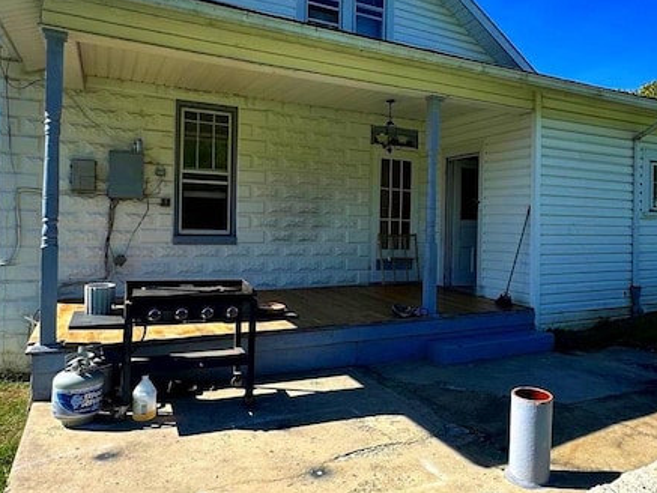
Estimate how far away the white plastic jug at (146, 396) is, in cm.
461.7
